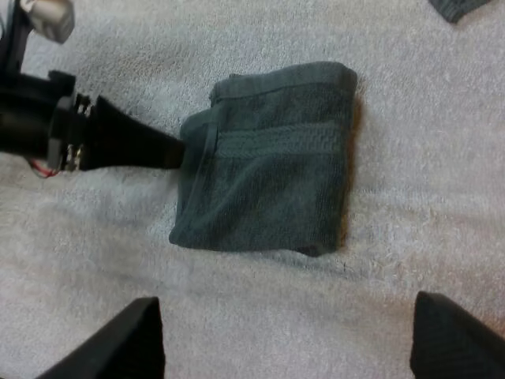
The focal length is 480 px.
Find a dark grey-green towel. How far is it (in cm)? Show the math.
Location: (263, 169)
Endpoints: (253, 249), (272, 72)
Span in the image = √((272 - 253)² + (249 - 72)²) = 178 px
Real span ≈ 13.7 cm
Depth = focal length · real span / span in the image = 480 · 13.7 / 178 = 36.9 cm
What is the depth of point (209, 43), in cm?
44.8
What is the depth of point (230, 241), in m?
0.356
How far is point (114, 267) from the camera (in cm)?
44.5
